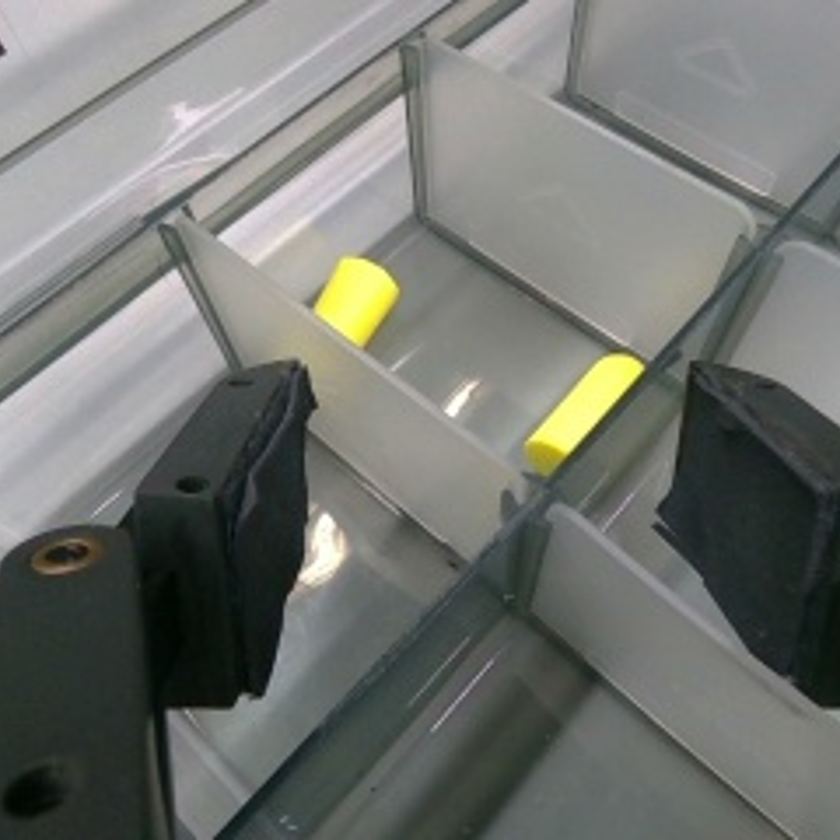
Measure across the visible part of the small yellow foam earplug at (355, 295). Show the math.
True size ≈ 1.2 cm
Edge pixels: (331, 277), (385, 317)
Apparent size = √((385 − 331)² + (317 − 277)²) = 67 px
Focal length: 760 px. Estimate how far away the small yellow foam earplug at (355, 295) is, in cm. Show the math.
Distance = focal length × true size / apparent size = 760 × 1.2 / 67 = 13.6 cm
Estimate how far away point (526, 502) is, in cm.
8.2
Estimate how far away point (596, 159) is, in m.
0.11
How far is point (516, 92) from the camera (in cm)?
11.2
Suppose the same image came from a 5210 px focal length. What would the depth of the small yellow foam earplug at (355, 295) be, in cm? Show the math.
Distance = focal length × true size / apparent size = 5210 × 1.2 / 67 = 93.3 cm
